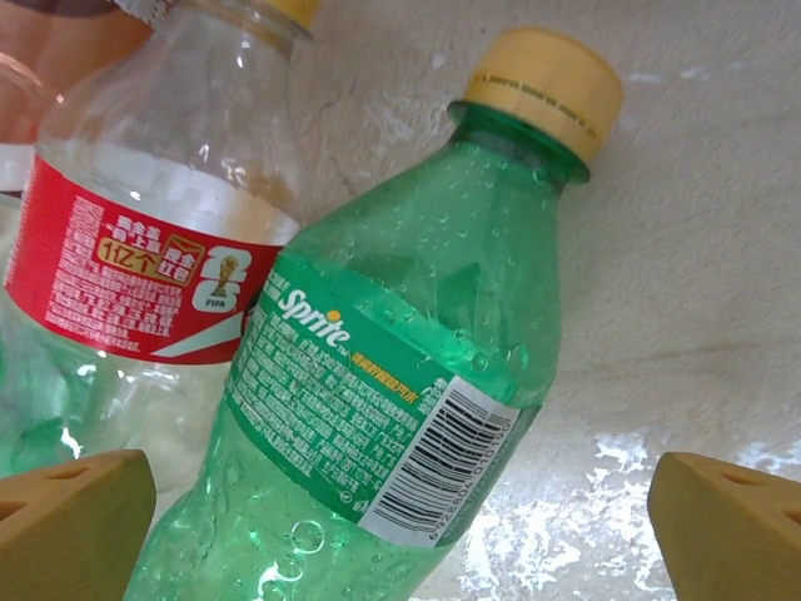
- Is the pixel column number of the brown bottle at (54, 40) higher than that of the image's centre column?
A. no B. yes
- A. no
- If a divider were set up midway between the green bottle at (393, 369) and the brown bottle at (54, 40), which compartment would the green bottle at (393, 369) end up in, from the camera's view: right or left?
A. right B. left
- A. right
